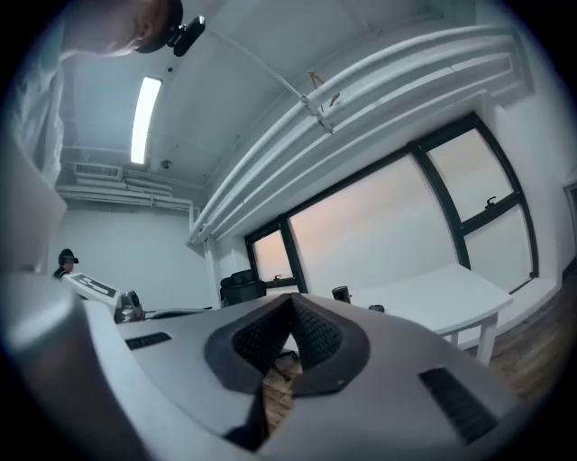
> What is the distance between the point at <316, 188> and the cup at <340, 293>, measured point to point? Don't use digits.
Four feet.
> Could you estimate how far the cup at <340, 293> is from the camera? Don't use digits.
Two feet.
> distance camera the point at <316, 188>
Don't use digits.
Five feet.
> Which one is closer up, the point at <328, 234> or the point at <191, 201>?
The point at <328, 234>.
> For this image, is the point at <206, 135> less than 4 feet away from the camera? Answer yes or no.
No.
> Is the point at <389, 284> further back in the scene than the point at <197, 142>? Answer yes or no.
No.
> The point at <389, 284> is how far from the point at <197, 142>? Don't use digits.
Twelve feet.
